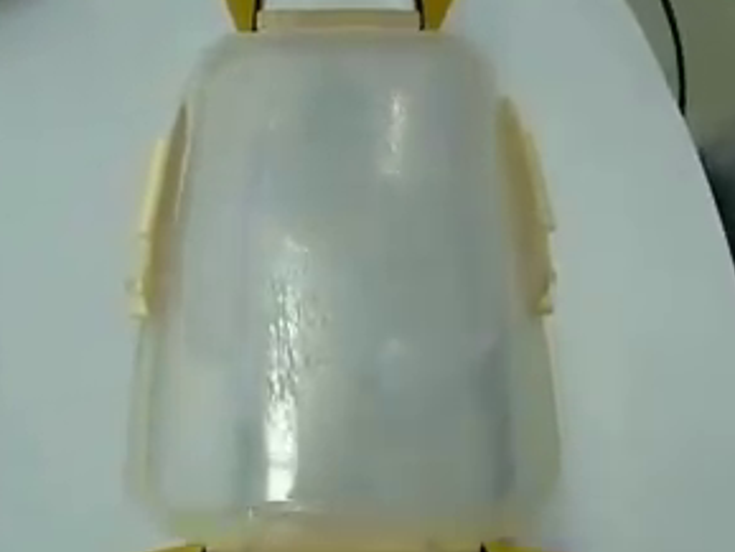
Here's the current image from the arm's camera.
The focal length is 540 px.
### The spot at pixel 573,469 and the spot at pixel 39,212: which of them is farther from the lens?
The spot at pixel 39,212.

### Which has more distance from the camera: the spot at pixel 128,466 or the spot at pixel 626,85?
The spot at pixel 626,85.

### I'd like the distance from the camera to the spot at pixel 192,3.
0.352 metres.

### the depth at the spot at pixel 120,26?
0.351 metres.

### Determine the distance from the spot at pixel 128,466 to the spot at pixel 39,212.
0.170 metres.

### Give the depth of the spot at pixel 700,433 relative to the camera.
0.193 metres.

